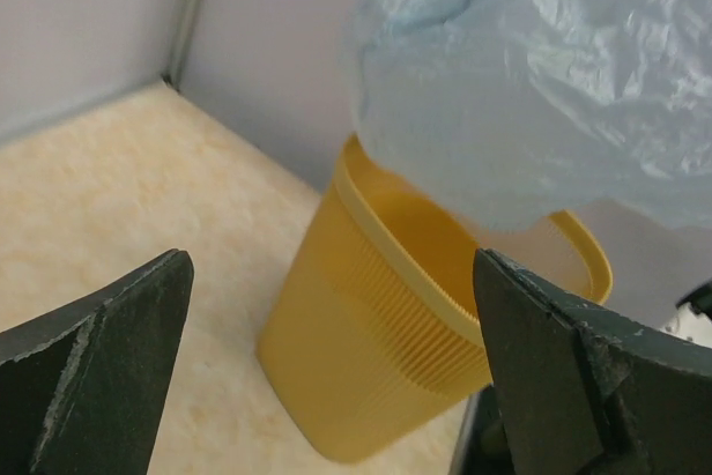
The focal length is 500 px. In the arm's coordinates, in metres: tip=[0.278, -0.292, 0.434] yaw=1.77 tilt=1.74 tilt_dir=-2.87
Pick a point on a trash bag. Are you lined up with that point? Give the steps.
Trash bag: pixel (579, 50)
Where the gripper would land if lowered straight down: below the image
Error right in the image ≈ 0.133 m
Error up in the image ≈ 0.170 m
Image right, in the arm's axes = (cos(yaw), sin(yaw)) = (cos(1.77), sin(1.77)) = (-0.198, 0.980)
Image up, in the arm's axes = (-sin(yaw), cos(yaw)) = (-0.980, -0.198)
Move = error right × image right + error up × image up = 0.133 × (-0.198, 0.980) + 0.170 × (-0.980, -0.198) = (-0.193, 0.097) m
Goal = tip + move = (0.278, -0.292) + (-0.193, 0.097) = (0.085, -0.195) m
Length of the move = √((-0.193)² + 0.097²) = 0.216 m
Lined up (within 0.02 m)? 0.216 ≥ 0.02, so no
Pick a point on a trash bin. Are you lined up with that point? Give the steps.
Trash bin: pixel (371, 353)
Where the gripper would land if lowered straight down: below the image
Error right in the image ≈ 0.129 m
Error up in the image ≈ 0.141 m
Image right, in the arm's axes = (cos(yaw), sin(yaw)) = (cos(1.77), sin(1.77)) = (-0.198, 0.980)
Image up, in the arm's axes = (-sin(yaw), cos(yaw)) = (-0.980, -0.198)
Move = error right × image right + error up × image up = 0.129 × (-0.198, 0.980) + 0.141 × (-0.980, -0.198) = (-0.164, 0.099) m
Goal = tip + move = (0.278, -0.292) + (-0.164, 0.099) = (0.114, -0.193) m
Length of the move = √((-0.164)² + 0.099²) = 0.192 m
Lined up (within 0.02 m)? 0.192 ≥ 0.02, so no
